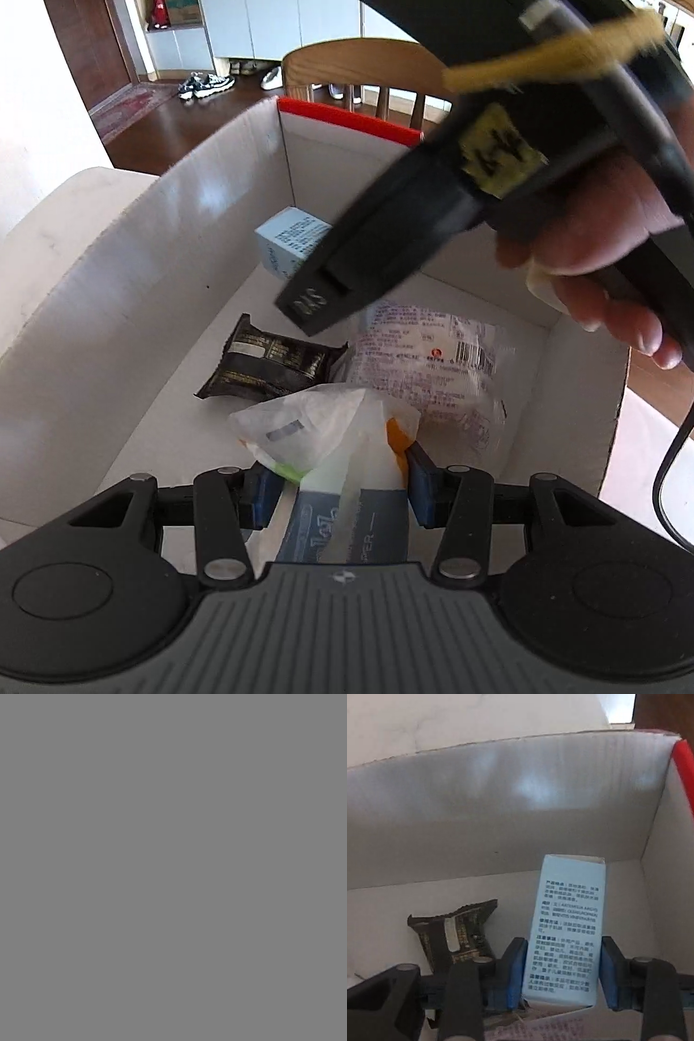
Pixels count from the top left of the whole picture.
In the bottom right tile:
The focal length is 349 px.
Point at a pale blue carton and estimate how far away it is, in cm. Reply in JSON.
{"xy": [566, 927], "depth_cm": 13.8}
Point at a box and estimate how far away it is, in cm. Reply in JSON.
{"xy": [430, 815], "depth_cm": 17.3}
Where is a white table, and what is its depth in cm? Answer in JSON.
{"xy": [408, 702], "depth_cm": 34.2}
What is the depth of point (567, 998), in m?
0.12
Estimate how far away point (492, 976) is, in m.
0.10
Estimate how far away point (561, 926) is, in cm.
13.7
